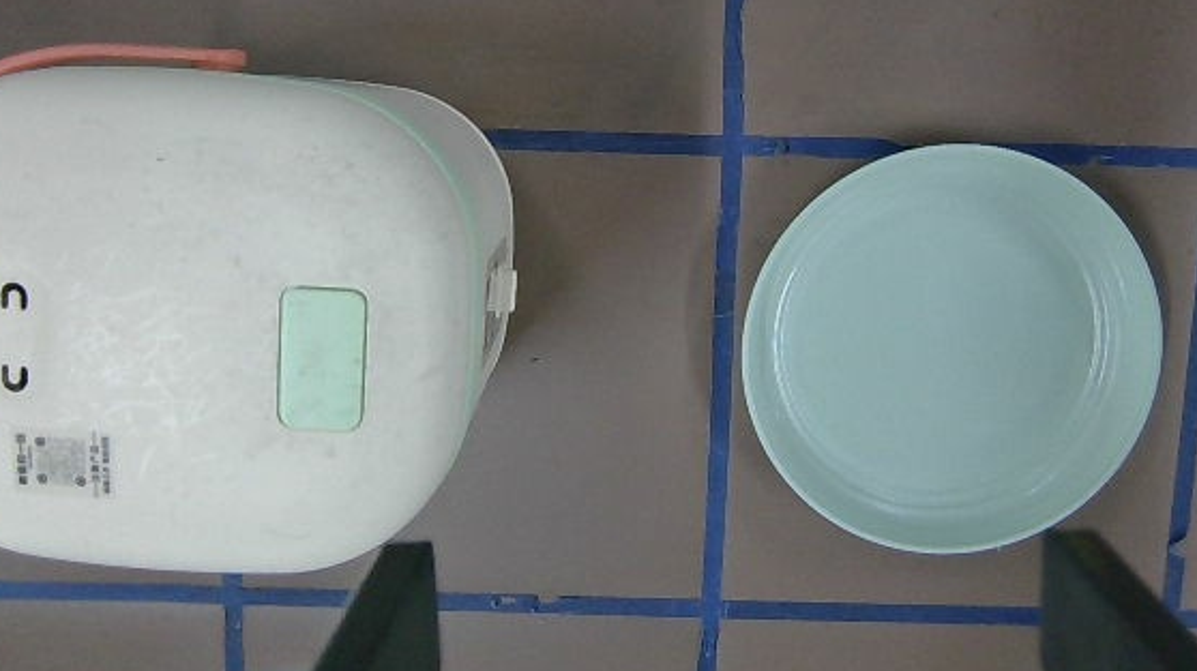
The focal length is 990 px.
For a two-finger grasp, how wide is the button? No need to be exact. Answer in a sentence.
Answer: I'd say 1 in.
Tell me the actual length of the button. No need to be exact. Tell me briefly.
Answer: 2 in.
